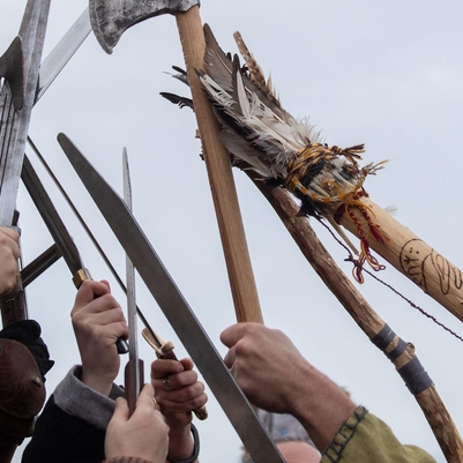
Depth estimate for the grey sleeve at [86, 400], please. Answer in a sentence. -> The camera is 1.12 meters from the grey sleeve at [86, 400].
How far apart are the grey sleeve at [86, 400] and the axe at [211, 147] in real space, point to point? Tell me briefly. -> About 0.32 meters, straight-line.
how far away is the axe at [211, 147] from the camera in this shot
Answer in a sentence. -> Its depth is about 1.23 meters.
